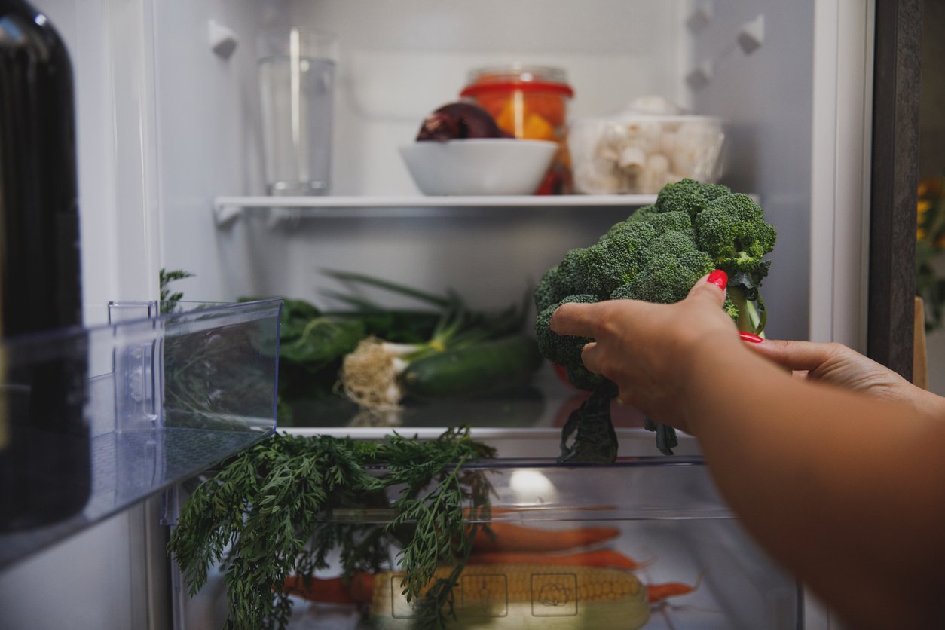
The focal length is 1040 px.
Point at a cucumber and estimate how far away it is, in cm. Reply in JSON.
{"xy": [472, 368], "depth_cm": 94.5}
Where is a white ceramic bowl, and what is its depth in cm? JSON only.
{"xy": [478, 164], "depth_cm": 88.4}
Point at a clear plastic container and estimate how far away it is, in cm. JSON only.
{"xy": [644, 152], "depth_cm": 88.8}
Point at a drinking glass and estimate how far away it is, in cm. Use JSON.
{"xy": [297, 110], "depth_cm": 96.3}
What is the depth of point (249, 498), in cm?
70.4
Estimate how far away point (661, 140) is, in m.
0.889
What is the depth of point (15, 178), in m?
0.538
